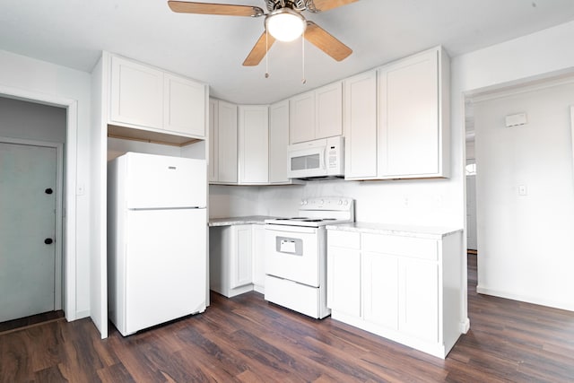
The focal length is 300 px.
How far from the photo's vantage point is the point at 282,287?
3.10 m

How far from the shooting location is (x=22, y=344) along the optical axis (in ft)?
7.73

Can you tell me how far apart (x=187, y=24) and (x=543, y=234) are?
3992 mm

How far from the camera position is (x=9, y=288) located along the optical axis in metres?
2.93

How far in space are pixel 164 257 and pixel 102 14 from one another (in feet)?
6.21

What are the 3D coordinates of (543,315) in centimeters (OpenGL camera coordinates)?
(248, -119, -288)

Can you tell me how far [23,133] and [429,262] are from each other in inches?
155

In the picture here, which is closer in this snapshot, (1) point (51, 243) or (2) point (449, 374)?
(2) point (449, 374)

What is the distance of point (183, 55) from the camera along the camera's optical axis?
2.58 m

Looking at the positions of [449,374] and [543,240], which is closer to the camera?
[449,374]

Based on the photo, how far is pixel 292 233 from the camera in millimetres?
2982

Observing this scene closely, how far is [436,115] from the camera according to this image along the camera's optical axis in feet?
8.00

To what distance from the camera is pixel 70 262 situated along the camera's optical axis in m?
2.79

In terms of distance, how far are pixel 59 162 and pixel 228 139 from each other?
1819 millimetres

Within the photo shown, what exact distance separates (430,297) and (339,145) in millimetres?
1605

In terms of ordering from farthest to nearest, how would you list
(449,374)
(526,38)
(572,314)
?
(572,314) > (526,38) > (449,374)

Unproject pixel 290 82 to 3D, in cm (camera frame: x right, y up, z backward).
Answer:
(3, 116, -320)

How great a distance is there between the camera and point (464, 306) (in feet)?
8.28

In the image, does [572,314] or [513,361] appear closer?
[513,361]

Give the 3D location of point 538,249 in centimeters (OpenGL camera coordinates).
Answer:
(273, -63, -324)

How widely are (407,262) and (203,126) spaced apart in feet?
7.69

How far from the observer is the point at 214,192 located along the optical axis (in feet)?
13.0

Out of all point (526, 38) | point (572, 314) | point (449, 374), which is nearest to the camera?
point (449, 374)
